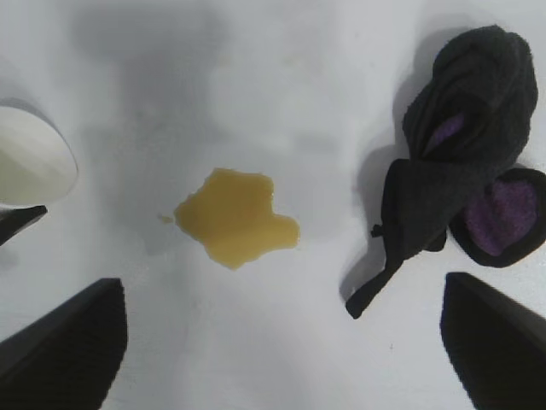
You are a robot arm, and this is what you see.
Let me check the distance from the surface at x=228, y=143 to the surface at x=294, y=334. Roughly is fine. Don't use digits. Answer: one hundred twenty-three millimetres
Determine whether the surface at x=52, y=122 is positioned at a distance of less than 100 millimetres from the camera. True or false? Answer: false
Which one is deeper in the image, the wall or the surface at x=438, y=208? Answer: not in frame
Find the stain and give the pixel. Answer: x=232, y=219
